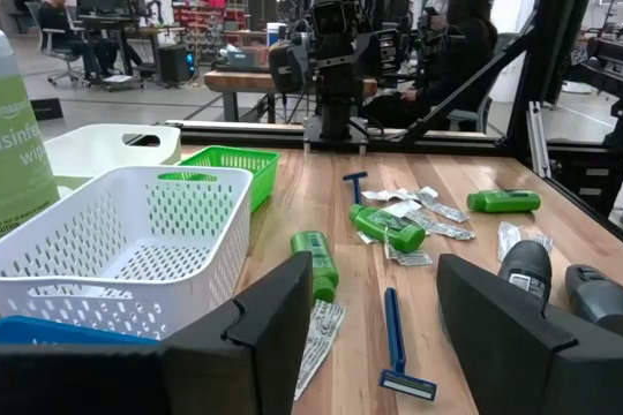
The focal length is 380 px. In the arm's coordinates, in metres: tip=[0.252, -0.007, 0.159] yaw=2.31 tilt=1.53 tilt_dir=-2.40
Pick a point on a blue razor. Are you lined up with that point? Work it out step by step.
Blue razor: at (397, 344)
Where the gripper would land, going straight down: below the picture
Offset right in the picture ~ 0.036 m
Offset up in the picture ~ 0.120 m
Picture right, in the arm's axes = (cos(yaw), sin(yaw)) = (cos(2.31), sin(2.31)) = (-0.674, 0.739)
Picture up, in the arm's axes = (-sin(yaw), cos(yaw)) = (-0.739, -0.674)
Move = offset right * picture right + offset up * picture up = 0.036 * (-0.674, 0.739) + 0.120 * (-0.739, -0.674) = (-0.113, -0.054) m
Goal = tip + move = (0.252, -0.007) + (-0.113, -0.054) = (0.139, -0.061) m
Length of the move = sqrt((-0.113)**2 + (-0.054)**2) = 0.125 m
Lined up (within 0.02 m)? 0.125 >= 0.02, so no
